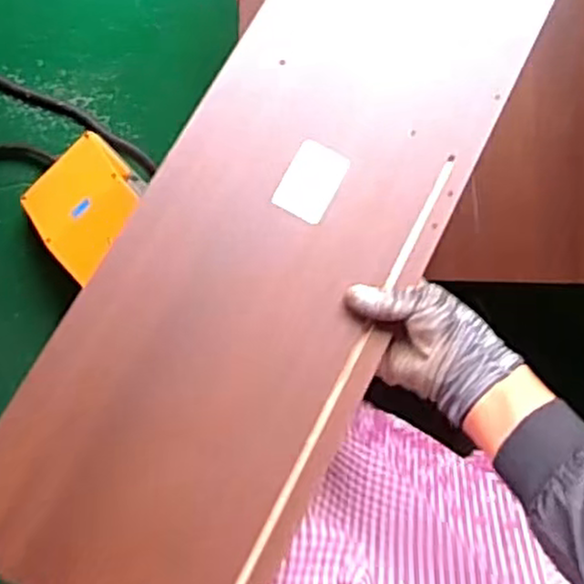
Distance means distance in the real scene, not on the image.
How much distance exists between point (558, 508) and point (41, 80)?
1.174 meters

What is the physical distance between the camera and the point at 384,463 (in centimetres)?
81.9

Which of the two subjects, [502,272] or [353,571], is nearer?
[353,571]

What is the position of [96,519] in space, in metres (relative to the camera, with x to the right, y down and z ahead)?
(-0.141, 0.162, 0.544)

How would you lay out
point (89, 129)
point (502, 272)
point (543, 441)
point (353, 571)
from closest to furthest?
point (543, 441), point (353, 571), point (502, 272), point (89, 129)

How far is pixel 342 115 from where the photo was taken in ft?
1.975

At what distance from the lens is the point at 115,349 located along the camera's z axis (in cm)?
55.6

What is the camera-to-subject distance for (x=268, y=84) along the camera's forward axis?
59.5 centimetres

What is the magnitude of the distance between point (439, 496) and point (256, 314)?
1.099ft

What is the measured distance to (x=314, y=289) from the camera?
57.9 centimetres

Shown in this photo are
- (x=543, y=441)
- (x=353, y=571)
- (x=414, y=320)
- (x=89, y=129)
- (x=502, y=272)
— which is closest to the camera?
(x=543, y=441)

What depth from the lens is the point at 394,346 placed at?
590mm

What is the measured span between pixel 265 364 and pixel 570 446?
0.731 feet

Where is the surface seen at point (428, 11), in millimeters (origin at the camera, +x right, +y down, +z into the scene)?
(127, -260, 640)

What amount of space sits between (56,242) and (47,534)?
2.508 feet

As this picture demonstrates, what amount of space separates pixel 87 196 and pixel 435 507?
0.766 meters

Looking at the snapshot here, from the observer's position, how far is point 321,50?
2.000 ft

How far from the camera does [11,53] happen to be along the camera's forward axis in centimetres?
129.2

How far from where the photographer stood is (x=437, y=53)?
62.8 centimetres

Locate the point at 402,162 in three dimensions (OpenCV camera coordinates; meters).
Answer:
(0.093, -0.110, 0.601)

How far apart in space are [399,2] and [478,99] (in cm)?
11.9

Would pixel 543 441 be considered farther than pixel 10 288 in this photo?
No

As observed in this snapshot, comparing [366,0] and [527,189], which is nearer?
[366,0]
